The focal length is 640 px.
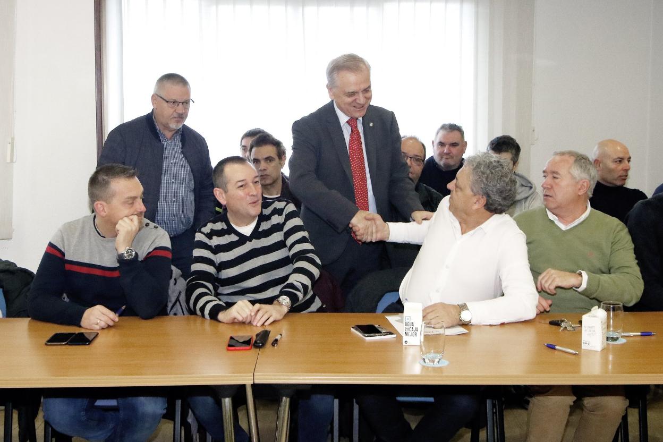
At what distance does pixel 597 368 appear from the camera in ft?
6.27

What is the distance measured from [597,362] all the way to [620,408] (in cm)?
71

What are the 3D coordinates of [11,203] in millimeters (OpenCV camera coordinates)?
(-2332, -126, 4637)

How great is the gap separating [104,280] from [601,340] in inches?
75.3

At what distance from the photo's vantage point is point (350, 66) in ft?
10.7

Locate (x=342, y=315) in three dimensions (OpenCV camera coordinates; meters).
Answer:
(0.05, 0.38, 2.57)

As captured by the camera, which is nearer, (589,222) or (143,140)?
(589,222)

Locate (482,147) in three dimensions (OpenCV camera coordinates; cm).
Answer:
(139, -68, 589)

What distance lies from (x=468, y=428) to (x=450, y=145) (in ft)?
7.39

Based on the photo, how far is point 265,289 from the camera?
2.81m

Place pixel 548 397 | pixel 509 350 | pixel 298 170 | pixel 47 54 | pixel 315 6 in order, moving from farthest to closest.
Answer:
pixel 315 6 → pixel 47 54 → pixel 298 170 → pixel 548 397 → pixel 509 350

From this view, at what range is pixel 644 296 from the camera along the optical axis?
118 inches

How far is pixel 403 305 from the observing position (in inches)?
110

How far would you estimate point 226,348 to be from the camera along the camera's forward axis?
6.90ft

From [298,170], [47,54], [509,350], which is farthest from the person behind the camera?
[47,54]

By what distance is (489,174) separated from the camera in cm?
259

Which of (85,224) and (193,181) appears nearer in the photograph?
(85,224)

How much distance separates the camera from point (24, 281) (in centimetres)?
317

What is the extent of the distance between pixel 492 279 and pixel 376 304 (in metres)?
0.51

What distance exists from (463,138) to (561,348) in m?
2.91

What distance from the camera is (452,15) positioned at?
5734mm

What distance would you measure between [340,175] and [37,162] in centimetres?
255
